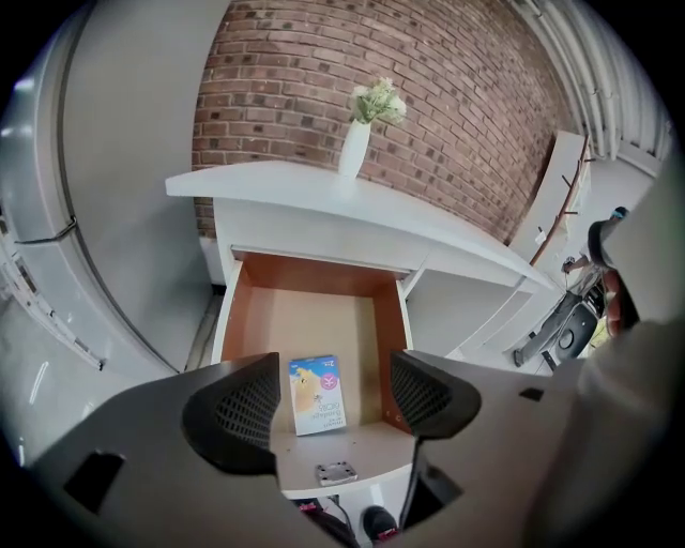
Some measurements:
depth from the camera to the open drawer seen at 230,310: 19.5 centimetres.
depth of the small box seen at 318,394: 23.4 centimetres.
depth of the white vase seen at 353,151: 43.2 centimetres.
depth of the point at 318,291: 33.7 centimetres.
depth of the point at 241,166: 20.9 centimetres.
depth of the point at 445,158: 60.9 centimetres.
